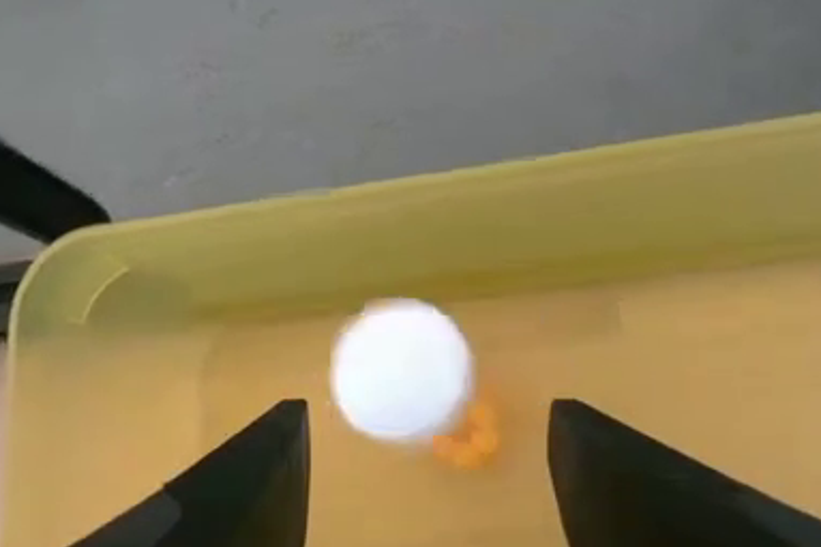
**Would turning the camera right swing it toward or away from the yellow bin at (766,284)?**
toward

**Is it false that the yellow bin at (766,284) sits left of the photo's centre?**
yes

